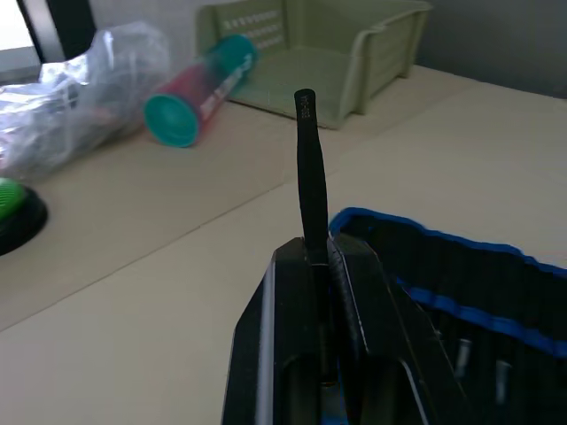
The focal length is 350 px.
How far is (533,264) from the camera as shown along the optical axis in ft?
0.834

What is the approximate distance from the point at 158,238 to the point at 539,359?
27.5 cm

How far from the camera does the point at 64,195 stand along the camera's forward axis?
330 millimetres

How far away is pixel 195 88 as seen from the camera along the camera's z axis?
0.399m

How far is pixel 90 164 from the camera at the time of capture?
14.71 inches

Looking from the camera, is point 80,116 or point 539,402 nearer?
point 539,402

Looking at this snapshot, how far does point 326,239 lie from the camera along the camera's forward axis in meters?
0.088

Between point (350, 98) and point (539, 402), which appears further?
point (350, 98)

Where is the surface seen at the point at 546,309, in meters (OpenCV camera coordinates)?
(0.174, 0.065, 0.228)

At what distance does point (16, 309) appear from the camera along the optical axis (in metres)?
0.228

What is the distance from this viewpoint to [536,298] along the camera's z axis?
9.16 inches

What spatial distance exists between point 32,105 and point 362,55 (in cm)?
35.7

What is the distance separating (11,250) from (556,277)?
41.2 cm

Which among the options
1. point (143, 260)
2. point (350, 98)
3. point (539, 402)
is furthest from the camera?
point (350, 98)

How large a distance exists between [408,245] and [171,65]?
345 mm

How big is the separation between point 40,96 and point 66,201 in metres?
0.110

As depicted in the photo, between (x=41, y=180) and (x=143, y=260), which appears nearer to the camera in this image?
(x=143, y=260)

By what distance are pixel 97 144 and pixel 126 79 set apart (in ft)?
0.257

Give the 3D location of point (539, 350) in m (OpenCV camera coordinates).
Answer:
(0.155, 0.084, 0.207)

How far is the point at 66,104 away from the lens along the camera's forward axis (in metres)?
0.342

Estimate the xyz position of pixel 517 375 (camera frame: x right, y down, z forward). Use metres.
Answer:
(0.134, 0.094, 0.196)

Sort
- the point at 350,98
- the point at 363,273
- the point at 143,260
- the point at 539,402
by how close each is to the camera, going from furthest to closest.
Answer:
the point at 350,98 → the point at 143,260 → the point at 539,402 → the point at 363,273

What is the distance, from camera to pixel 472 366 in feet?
0.654
